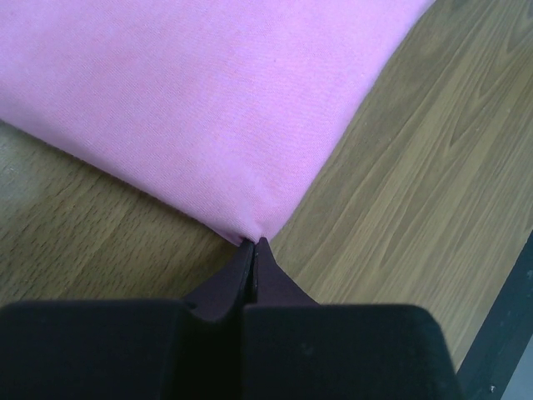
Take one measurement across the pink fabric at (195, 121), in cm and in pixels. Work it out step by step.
True size ≈ 13.7 cm
Opposite edges: (6, 121), (348, 121)
Size in the image = 348 − 6 = 342 px
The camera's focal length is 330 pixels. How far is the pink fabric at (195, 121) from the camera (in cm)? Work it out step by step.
Depth = focal length × true size / size in the image = 330 × 13.7 / 342 = 13.2 cm
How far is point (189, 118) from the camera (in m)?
0.124
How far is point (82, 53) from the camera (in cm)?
10.5
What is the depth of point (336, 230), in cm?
18.3
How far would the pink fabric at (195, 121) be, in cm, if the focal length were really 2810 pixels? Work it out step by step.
Depth = focal length × true size / size in the image = 2810 × 13.7 / 342 = 112.6 cm
